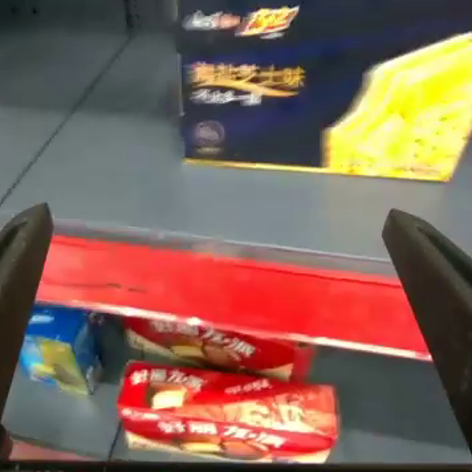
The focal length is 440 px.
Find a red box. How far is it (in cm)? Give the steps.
Pixel: (214, 414)
Edges: (118, 402), (338, 430)
Size in pixels = √((338 - 118)² + (430 - 402)²) = 222 px
Actual size ≈ 24.6 cm
Depth = focal length × actual size / size in pixels = 440 × 24.6 / 222 = 48.8 cm
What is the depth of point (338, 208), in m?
0.239
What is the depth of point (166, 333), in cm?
58.0
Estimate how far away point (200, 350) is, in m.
0.567
